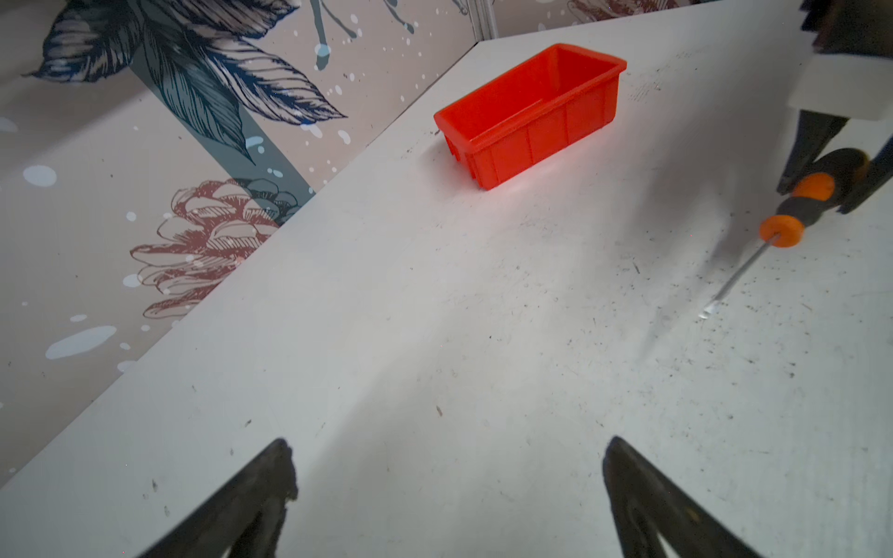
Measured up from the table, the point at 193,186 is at 103 mm.
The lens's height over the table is 227 mm.
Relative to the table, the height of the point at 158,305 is 18 mm.
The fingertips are 129 mm off the table.
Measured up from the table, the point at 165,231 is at 82 mm.
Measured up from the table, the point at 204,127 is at 151 mm.
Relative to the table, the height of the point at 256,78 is 162 mm.
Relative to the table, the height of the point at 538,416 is 0 mm.
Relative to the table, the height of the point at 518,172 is 0 mm.
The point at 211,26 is 234 mm above the table.
